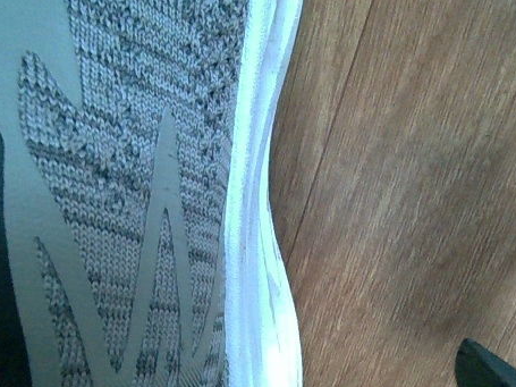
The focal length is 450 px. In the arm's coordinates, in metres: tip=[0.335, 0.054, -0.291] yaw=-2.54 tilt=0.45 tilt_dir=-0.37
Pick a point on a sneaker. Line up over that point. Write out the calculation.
Sneaker: pixel (113, 199)
Spot straight below the gripper: (308, 305)
Gap right in the image ≈ -0.019 m
Gap up in the image ≈ 0.034 m
Image right, in the arm's axes = (cos(yaw), sin(yaw)) = (cos(-2.54), sin(-2.54)) = (-0.824, -0.566)
Image up, in the arm's axes = (-sin(yaw), cos(yaw)) = (0.566, -0.824)
Move = gap right × image right + gap up × image up = -0.019 × (-0.824, -0.566) + 0.034 × (0.566, -0.824) = (0.035, -0.017) m
Target = tip + move = (0.335, 0.054) + (0.035, -0.017) = (0.370, 0.037) m
Length of the move = √(0.035² + (-0.017)²) = 0.039 m
Already lined up (within 0.02 m)? 0.039 ≥ 0.02, so no
